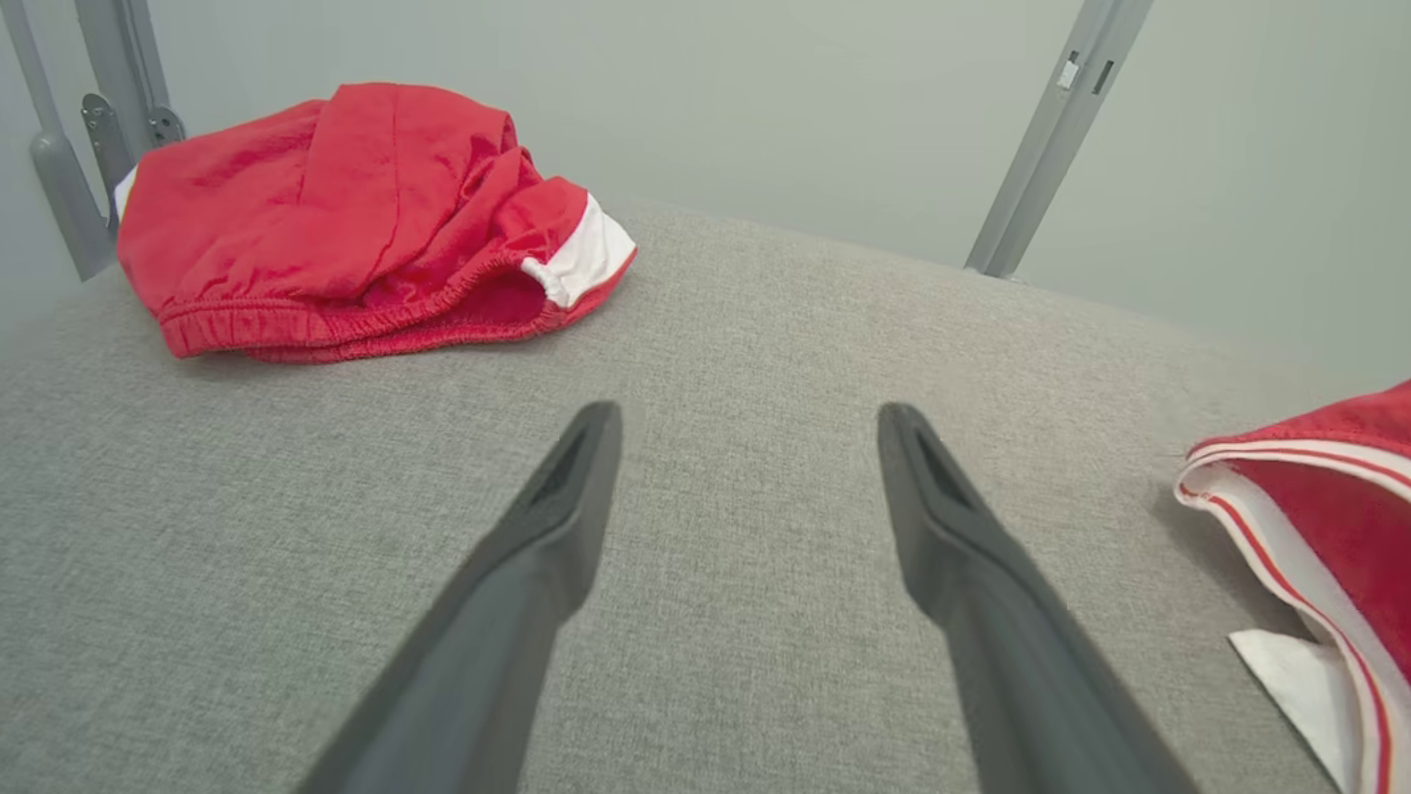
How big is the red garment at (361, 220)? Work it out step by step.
True span ≈ 21.0 cm
Opposite edges: (116, 249), (588, 194)
Span in the image = √((588 - 116)² + (249 - 194)²) = 475 px
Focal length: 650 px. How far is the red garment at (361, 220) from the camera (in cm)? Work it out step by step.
Distance from the camera = focal length · true span / span in the image = 650 · 21.0 / 475 = 28.7 cm
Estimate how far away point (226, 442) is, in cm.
22.0
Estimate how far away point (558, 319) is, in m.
0.284
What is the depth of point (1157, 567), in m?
0.253
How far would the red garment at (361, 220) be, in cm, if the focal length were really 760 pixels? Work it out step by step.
Distance from the camera = focal length · true span / span in the image = 760 · 21.0 / 475 = 33.6 cm
